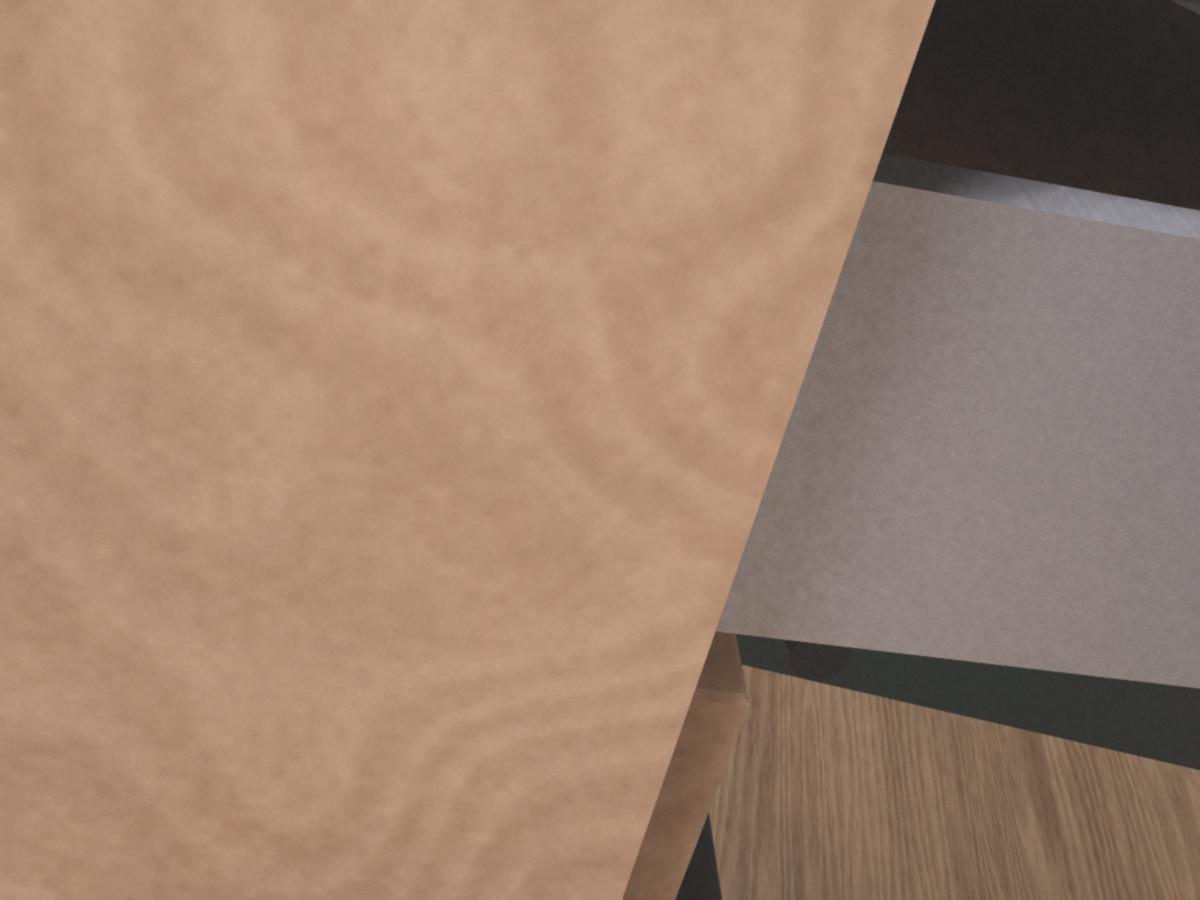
closest to lens, point 73,33 or point 696,863	Point 73,33
point 659,814 depth from viewpoint	184 mm
point 855,23 depth (from camera)	111 mm
point 146,161 range from camera	115 mm
depth of point 709,850	298 mm
point 703,802 range from camera	183 mm
true distance point 703,802 to point 709,850	122 mm
point 73,33 to point 146,161 dist	12 mm
